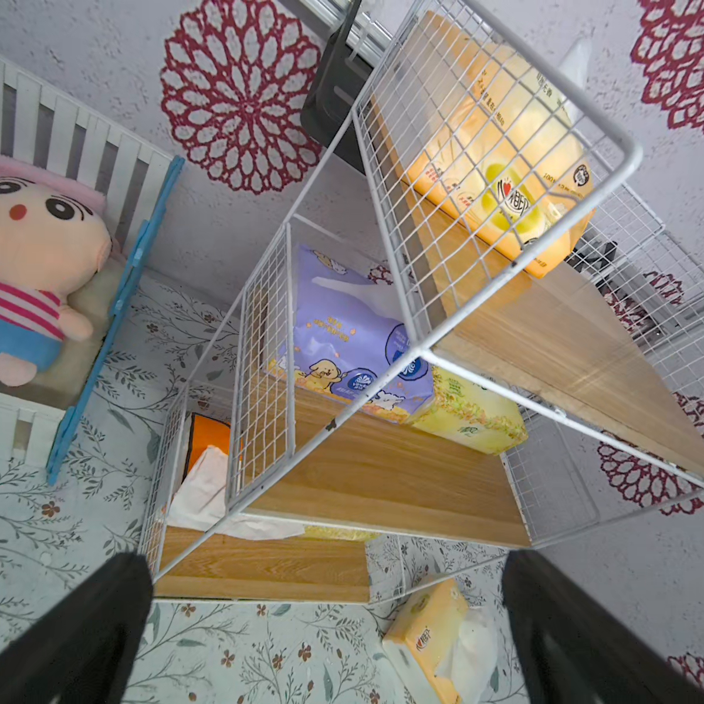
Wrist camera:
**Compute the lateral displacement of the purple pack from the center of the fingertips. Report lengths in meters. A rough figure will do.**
right: 0.01 m

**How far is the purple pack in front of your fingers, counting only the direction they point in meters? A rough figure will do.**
0.20 m

